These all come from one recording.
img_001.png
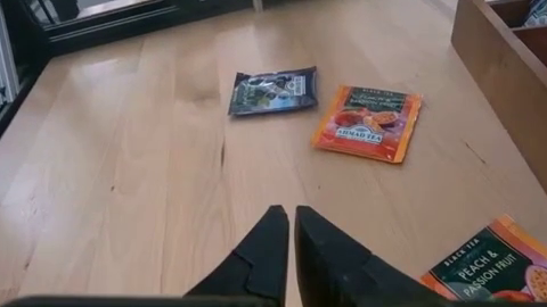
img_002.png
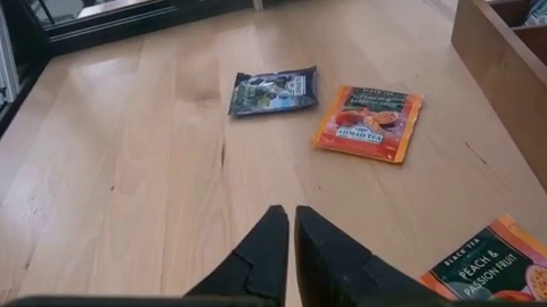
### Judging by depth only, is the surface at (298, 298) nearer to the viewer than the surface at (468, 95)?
yes

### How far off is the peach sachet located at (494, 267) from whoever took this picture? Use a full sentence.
The distance between the lens and the peach sachet located at (494, 267) is 182mm.

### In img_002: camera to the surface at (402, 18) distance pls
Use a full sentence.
The surface at (402, 18) lies at roughly 398mm from the camera.

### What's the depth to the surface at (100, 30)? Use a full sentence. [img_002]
Relative to the camera, the surface at (100, 30) sits at a depth of 489mm.

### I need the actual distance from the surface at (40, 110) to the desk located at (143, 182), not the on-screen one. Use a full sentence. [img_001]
The Euclidean distance from the surface at (40, 110) to the desk located at (143, 182) measures 209mm.

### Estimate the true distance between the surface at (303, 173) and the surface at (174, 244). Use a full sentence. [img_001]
distance from the surface at (303, 173) to the surface at (174, 244) is roughly 97mm

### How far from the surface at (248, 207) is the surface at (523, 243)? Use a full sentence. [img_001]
The Euclidean distance from the surface at (523, 243) to the surface at (248, 207) measures 150mm.

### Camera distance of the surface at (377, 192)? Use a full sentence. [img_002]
The camera is separated from the surface at (377, 192) by 232mm.

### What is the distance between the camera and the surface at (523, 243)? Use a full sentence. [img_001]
Along the camera's viewing axis, the surface at (523, 243) is 190mm out.

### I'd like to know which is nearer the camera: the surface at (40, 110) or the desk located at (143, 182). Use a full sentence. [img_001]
Between the surface at (40, 110) and the desk located at (143, 182), the lens is nearest to the desk located at (143, 182).

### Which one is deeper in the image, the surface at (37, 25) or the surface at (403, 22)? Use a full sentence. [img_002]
From the camera's viewpoint, the farther of the surface at (403, 22) and the surface at (37, 25) is the surface at (37, 25).

